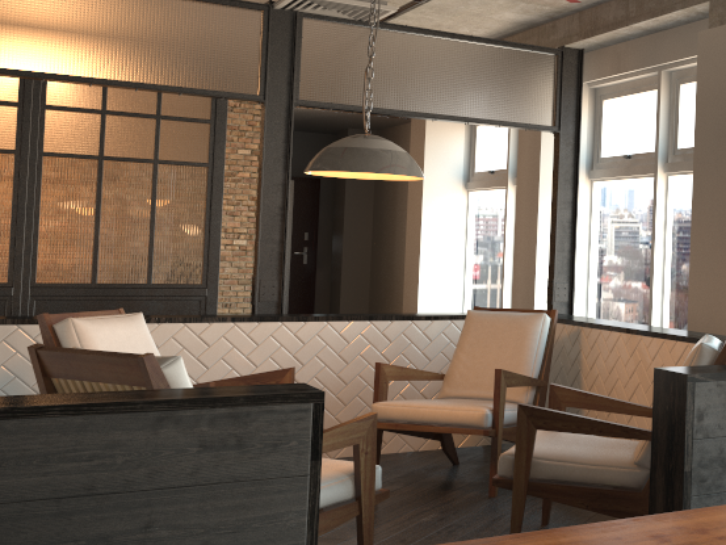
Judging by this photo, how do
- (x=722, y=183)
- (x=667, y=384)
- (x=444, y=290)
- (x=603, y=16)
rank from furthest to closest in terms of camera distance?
1. (x=444, y=290)
2. (x=603, y=16)
3. (x=722, y=183)
4. (x=667, y=384)

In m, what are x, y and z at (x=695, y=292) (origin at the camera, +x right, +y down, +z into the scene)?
(1.94, 0.14, 6.65)

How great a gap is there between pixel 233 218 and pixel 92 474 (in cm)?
921

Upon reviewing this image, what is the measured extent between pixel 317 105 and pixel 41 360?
12.6ft

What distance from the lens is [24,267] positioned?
8.31 meters

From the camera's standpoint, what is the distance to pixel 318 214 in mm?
15201

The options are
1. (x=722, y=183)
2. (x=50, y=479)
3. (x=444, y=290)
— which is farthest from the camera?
(x=444, y=290)

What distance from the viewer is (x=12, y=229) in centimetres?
830

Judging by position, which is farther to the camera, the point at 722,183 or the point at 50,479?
the point at 722,183

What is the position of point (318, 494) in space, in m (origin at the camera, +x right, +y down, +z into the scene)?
(-0.10, 0.63, 3.42)

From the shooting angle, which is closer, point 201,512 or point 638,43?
point 201,512

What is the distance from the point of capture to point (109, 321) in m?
5.87

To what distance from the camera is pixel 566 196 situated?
26.8 ft

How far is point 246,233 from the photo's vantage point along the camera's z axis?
12.4 m

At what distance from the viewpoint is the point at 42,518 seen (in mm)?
3248

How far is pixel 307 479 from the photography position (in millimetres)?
3411

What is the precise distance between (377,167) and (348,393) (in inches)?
89.2

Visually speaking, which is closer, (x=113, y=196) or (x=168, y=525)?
(x=168, y=525)

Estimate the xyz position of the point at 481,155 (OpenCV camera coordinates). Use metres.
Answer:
(1.12, -1.18, 11.60)

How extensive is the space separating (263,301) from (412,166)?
265cm

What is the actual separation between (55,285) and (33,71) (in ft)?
5.38

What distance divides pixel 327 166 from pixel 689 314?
2.70 m

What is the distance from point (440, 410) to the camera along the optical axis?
5.84m
